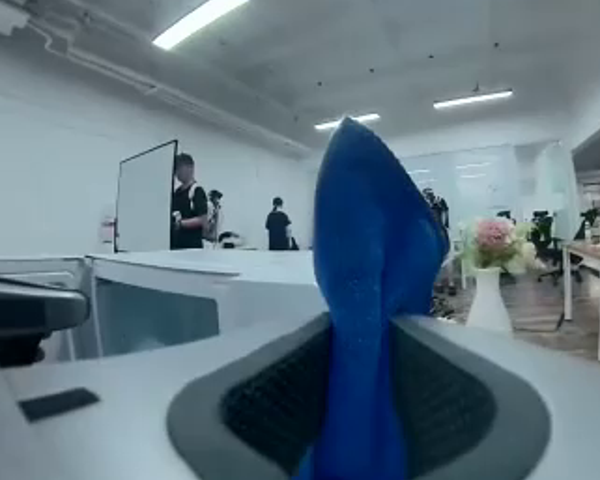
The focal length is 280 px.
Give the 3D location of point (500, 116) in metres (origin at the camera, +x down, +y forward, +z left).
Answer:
(-2.079, 3.795, -3.473)

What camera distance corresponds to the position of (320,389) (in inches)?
4.39

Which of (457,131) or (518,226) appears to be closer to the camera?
(518,226)

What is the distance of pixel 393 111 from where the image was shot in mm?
4899

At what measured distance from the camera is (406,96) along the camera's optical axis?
4595 millimetres

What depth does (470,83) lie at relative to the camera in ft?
12.65

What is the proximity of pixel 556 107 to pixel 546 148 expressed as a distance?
77.5 cm

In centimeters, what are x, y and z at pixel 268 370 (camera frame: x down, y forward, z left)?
(3.7, 8.1, 1.0)

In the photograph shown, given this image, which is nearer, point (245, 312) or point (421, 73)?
point (245, 312)

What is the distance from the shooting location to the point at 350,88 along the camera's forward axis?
4.70 m

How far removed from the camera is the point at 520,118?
3599 millimetres

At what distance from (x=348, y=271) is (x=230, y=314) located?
0.850 feet

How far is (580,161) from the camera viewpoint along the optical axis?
341.0cm

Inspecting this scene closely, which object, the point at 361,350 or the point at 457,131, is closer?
the point at 361,350

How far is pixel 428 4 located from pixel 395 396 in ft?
13.31

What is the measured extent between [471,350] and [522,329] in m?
2.91

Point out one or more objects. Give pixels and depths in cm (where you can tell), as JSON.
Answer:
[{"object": "cloth", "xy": [369, 230], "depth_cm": 10.3}, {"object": "microwave", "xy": [172, 299]}]

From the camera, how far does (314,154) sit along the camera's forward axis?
6.07 m
